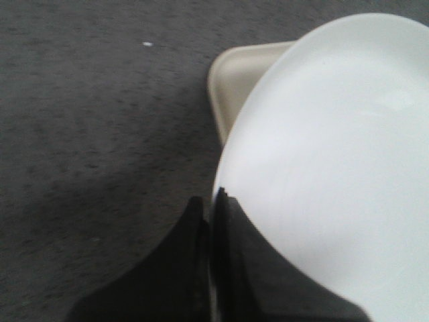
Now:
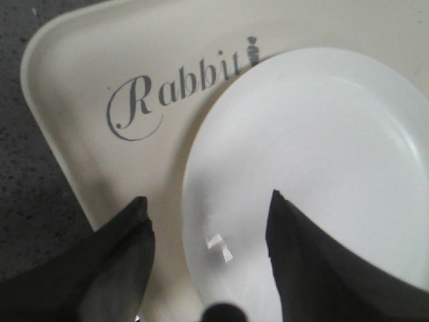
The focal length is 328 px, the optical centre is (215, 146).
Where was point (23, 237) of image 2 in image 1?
[187, 173]
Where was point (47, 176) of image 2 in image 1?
[205, 141]
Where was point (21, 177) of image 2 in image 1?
[191, 138]
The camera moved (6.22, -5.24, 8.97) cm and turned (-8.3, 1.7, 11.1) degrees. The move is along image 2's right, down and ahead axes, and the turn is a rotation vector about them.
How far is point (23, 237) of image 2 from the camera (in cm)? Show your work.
Same point in image 1: (187, 173)
Lens distortion: small
Corrected for the turn = (187, 173) rotated by (8.3, -1.7, -11.1) degrees = (178, 132)
Shift in x = 178 - 23 = 155 px
Pixels from centre = 178 - 215 = -37 px
Depth = (focal length × move right - pixels from centre × move ahead) / shift = (328 × 6.22 - (-37) × 8.97) / 155 = (2040.16 - (-331.89)) / 155 = 2372.05 / 155 = 15.3 cm
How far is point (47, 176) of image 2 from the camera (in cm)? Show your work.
Same point in image 1: (205, 141)
Lens distortion: small
Corrected for the turn = (205, 141) rotated by (8.3, -1.7, -11.1) degrees = (190, 96)
Shift in x = 190 - 47 = 143 px
Pixels from centre = 190 - 215 = -25 px
Depth = (focal length × move right - pixels from centre × move ahead) / shift = (328 × 6.22 - (-25) × 8.97) / 143 = (2040.16 - (-224.25)) / 143 = 2264.41 / 143 = 15.8 cm
